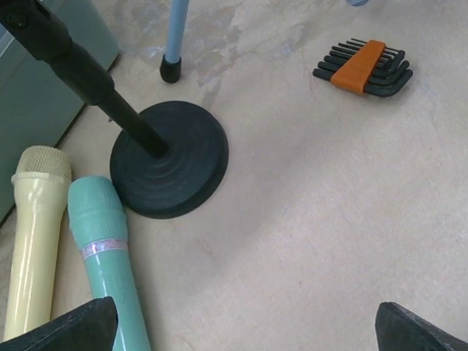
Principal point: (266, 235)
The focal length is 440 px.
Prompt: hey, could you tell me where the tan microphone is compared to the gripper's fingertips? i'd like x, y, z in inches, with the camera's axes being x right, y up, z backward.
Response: (-7.2, 2.9, -8.9)

